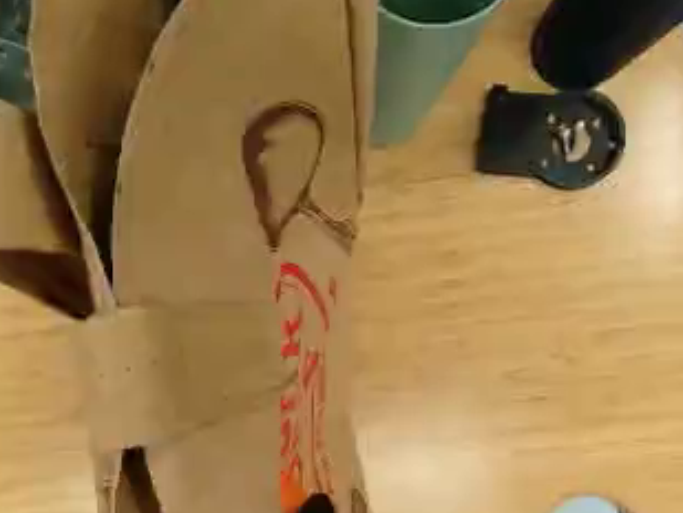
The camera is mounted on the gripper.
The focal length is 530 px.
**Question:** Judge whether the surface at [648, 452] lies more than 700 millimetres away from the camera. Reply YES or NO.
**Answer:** NO

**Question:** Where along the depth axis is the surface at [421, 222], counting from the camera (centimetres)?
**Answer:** approx. 45.0 centimetres

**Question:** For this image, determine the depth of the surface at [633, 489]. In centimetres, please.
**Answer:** approx. 41.9 centimetres

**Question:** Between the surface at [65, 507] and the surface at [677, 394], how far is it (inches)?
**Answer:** approx. 19.7 inches

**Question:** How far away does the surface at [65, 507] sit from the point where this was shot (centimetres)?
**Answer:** approx. 37.8 centimetres

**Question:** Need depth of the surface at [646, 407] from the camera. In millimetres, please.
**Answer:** approx. 433 millimetres

